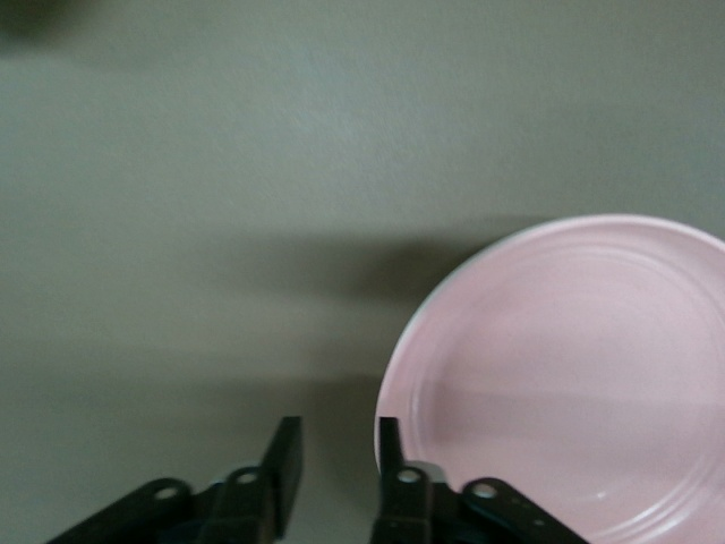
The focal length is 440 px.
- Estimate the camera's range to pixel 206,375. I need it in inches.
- 9.1 inches
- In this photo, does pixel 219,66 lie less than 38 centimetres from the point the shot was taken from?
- yep
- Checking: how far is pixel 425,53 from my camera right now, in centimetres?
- 19.9 centimetres
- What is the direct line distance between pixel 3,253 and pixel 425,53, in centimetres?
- 23.1 centimetres
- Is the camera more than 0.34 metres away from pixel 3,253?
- nope
